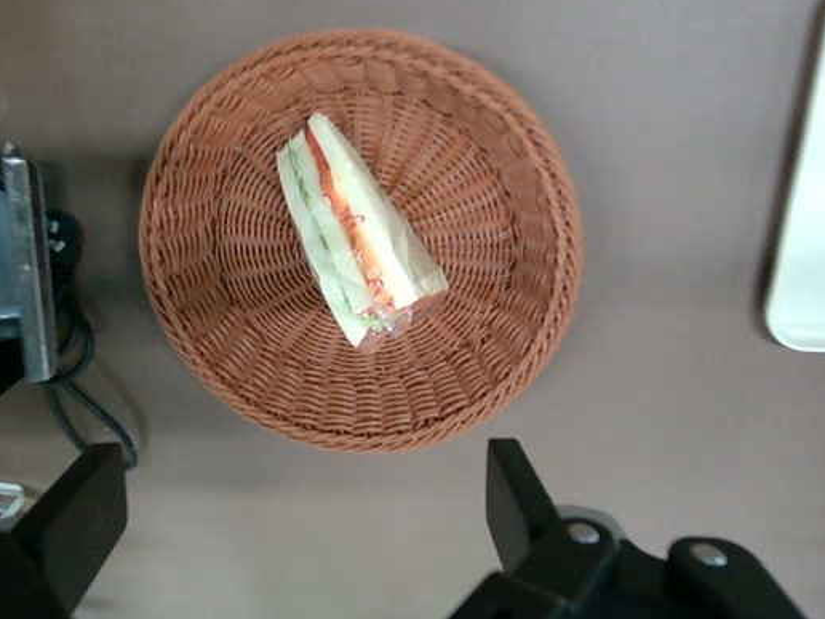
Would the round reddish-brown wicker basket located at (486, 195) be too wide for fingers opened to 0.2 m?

Yes

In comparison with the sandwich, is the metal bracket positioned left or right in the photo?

Left

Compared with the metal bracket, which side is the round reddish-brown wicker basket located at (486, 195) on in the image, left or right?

Right

